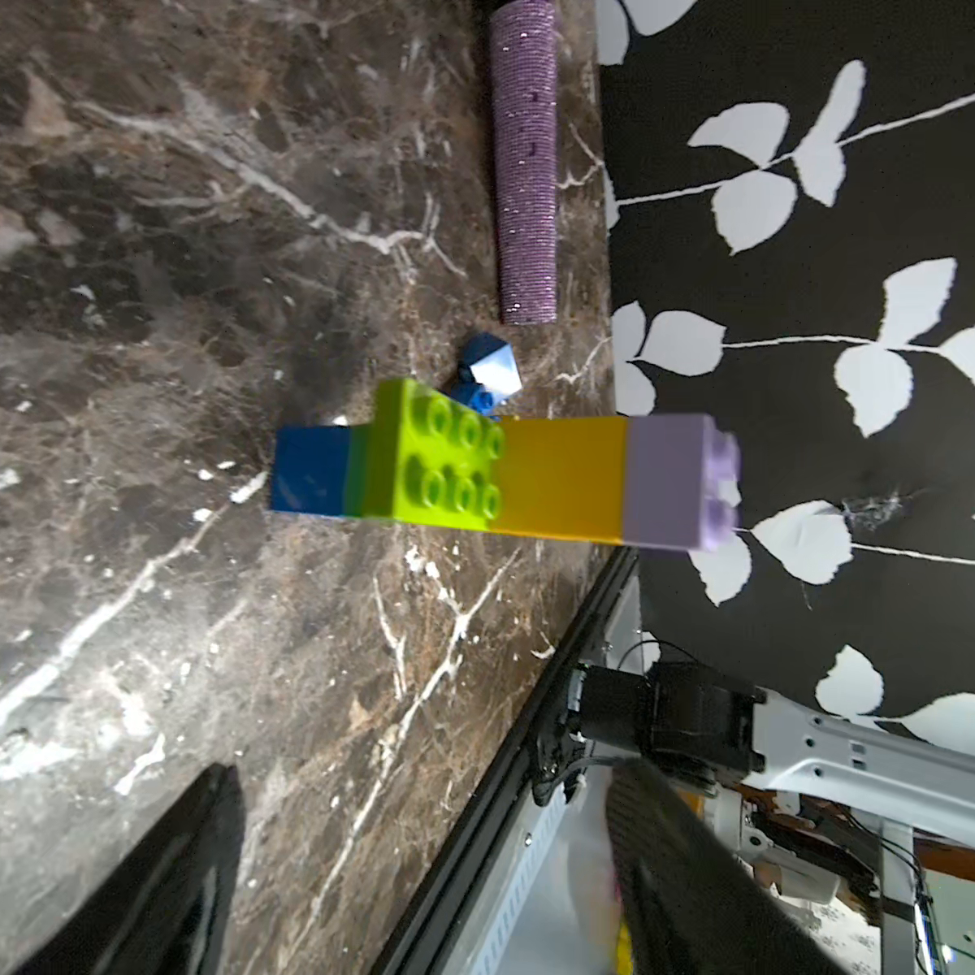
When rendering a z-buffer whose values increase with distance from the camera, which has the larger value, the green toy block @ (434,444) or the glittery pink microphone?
the glittery pink microphone

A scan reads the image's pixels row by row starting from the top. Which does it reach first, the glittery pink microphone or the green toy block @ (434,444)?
the glittery pink microphone

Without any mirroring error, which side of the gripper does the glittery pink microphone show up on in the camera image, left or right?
right

